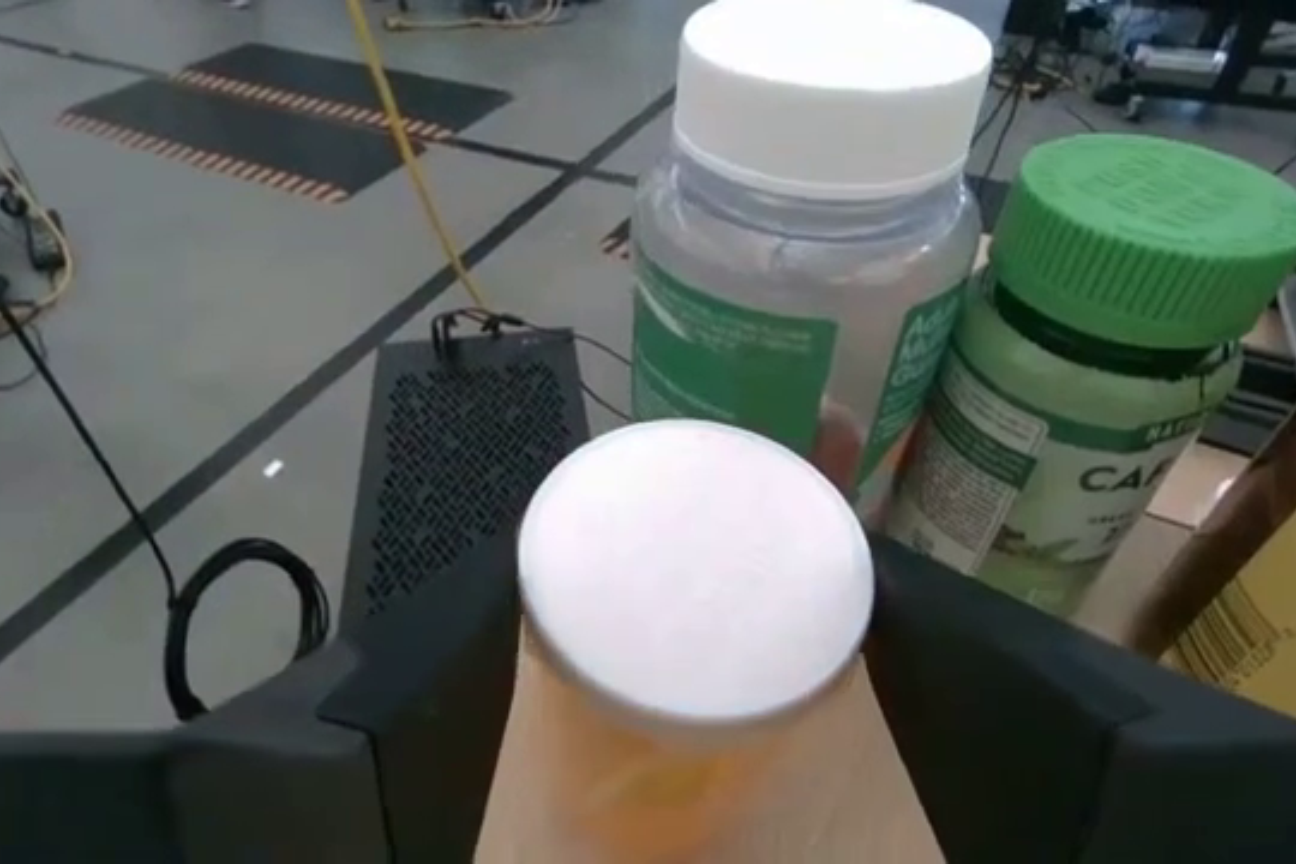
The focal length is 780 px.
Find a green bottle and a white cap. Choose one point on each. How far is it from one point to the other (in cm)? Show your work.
Green bottle: pixel (1150, 238), depth ~ 12.2 cm
White cap: pixel (831, 85), depth ~ 12.0 cm
Offset in the image plane ~ 5.6 cm
Depth offset = 12.2 - 12.0 = 0.2 cm
Total distance = sqrt(offset in the image plane**2 + depth offset**2) = sqrt(5.6**2 + 0.2**2) = 5.6 cm
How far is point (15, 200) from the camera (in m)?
2.236
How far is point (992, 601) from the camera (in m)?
0.082
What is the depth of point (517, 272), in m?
2.128
